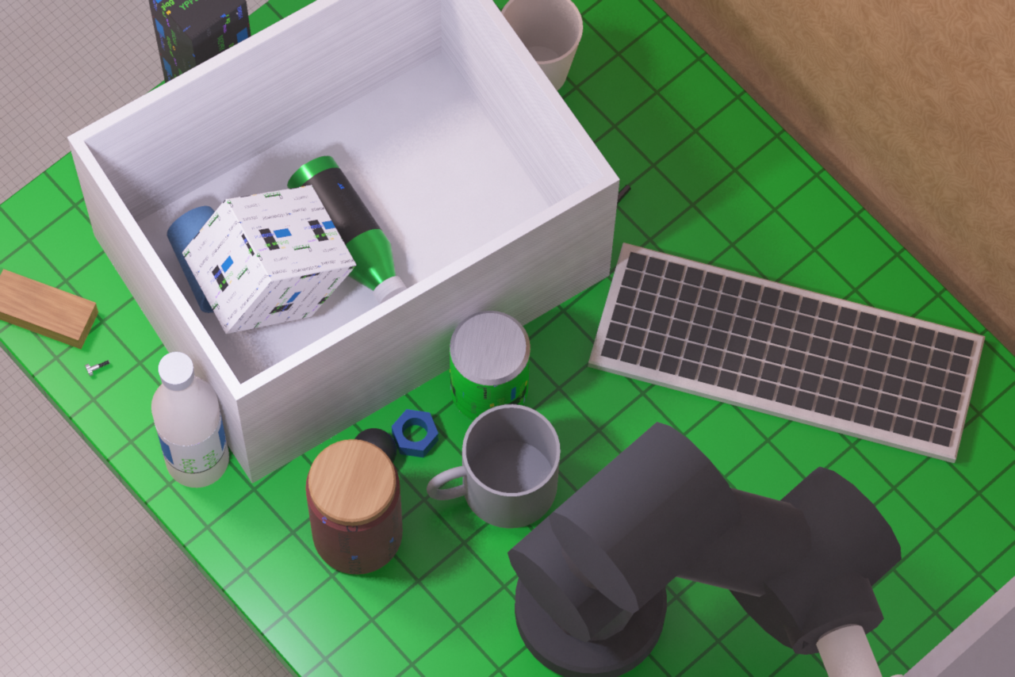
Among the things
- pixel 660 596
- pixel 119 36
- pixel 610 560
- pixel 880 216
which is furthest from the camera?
pixel 119 36

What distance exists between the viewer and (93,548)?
3.647 metres

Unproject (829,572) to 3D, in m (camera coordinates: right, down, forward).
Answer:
(0.267, 0.194, 2.558)

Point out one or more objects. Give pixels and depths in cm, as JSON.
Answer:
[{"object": "keyboard", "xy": [787, 352], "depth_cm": 294.6}, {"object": "mug", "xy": [506, 467], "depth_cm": 290.9}]

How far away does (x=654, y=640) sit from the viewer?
2819mm

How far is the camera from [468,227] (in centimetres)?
300.2

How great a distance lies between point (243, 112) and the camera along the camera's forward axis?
2933 mm

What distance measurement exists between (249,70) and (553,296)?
1.182 feet

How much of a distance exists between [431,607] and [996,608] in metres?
0.516

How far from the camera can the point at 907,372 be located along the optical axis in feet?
9.633

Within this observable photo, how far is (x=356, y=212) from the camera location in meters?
2.952

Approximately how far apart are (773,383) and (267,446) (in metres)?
0.485

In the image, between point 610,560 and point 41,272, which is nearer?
point 610,560

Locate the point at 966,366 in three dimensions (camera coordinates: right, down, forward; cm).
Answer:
(43.6, 2.7, 293.9)

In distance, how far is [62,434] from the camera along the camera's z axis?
3.700 m

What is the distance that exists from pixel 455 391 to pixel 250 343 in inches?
8.27

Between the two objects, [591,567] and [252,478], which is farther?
[252,478]

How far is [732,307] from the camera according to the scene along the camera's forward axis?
295.9cm
